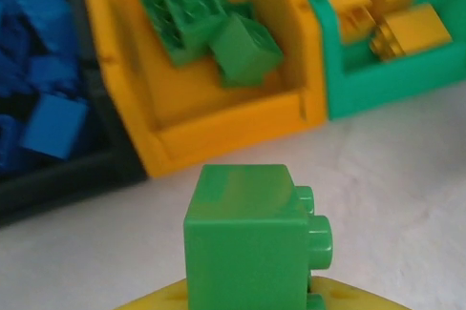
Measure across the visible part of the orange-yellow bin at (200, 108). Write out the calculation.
Real size ≈ 12.3 cm
Edges: (99, 55), (310, 6)
Size in pixels = sqrt((310 - 99)^2 + (55 - 6)^2) = 217 px
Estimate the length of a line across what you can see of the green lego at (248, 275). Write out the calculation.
Real size ≈ 2.0 cm
Edges: (187, 275), (307, 275)
Size in pixels = 307 - 187 = 120 px
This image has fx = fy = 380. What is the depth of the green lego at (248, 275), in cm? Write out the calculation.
Depth = focal length * real size / size in pixels = 380 * 2.0 / 120 = 6.3 cm
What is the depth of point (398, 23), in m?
0.267
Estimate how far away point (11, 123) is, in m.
0.232
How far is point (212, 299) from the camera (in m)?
0.062
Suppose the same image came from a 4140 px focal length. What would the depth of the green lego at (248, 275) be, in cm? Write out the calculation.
Depth = focal length * real size / size in pixels = 4140 * 2.0 / 120 = 69.0 cm
